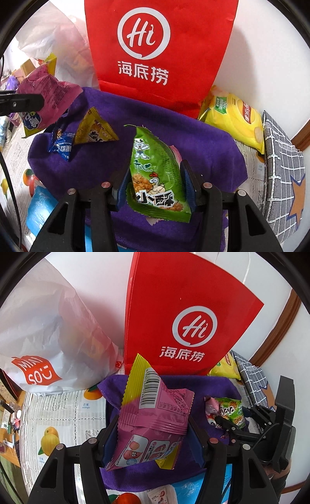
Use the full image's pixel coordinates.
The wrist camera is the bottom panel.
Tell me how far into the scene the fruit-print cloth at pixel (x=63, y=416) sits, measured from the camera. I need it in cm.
Around 18.9 cm
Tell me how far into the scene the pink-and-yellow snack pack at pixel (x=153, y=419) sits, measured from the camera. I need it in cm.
Around 8.4 cm
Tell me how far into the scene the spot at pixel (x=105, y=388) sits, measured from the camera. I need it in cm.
Around 20.2 cm
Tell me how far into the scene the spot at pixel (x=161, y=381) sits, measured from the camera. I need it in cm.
Around 9.9 cm
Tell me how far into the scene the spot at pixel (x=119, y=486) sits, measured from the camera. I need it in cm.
Around 12.5 cm
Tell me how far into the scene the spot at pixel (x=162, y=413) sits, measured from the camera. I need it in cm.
Around 8.8 cm
